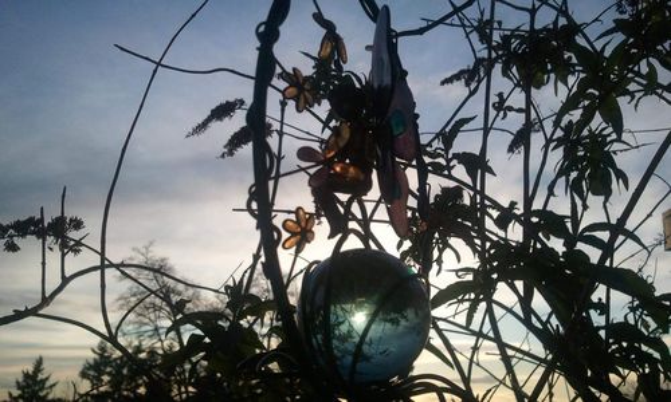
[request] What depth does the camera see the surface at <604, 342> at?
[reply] about 25.8 inches
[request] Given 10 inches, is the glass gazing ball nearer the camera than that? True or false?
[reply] false
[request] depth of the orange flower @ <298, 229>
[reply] about 18.2 inches
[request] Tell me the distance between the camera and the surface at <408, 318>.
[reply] about 16.5 inches
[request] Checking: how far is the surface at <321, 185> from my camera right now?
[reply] about 16.8 inches
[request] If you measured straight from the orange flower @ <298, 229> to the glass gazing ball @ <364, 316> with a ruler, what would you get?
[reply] about 3.4 inches
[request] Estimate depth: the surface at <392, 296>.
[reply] about 16.4 inches
